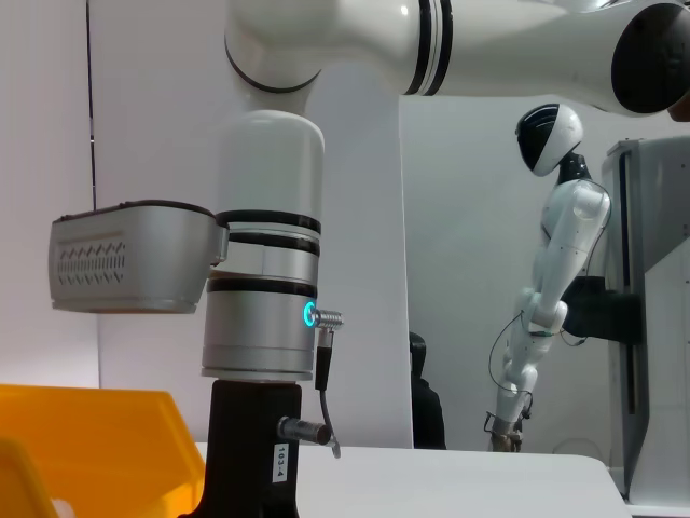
<question>For this image, is the camera closer to the spot at <563, 398> or not, when compared with the point @ <86, 441>? Yes or no?</question>
<answer>no</answer>
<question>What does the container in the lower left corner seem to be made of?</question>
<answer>It seems to be made of smooth, glossy plastic.</answer>
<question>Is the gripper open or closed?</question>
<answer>Can't tell; its fingers aren't clearly visible</answer>
<question>I need to know: is the spot at <457, 318> over 2 m from the camera? Yes or no?</question>
<answer>yes</answer>
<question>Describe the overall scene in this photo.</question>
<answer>A white robot arm with black bands stands over a white surface, with part of an orange-yellow container at the lower left. In the background, a humanoid-looking robot with a black and white head is beside a tall grey structure. Plain pale walls and panels surround them, and a dark figure is partly hidden behind a panel.</answer>
<question>How far does the camera sit from the spot at <143, 423>? A rough figure will do. Reply in plain English.</question>
<answer>The depth of the spot at <143, 423> is 0.5 m.</answer>
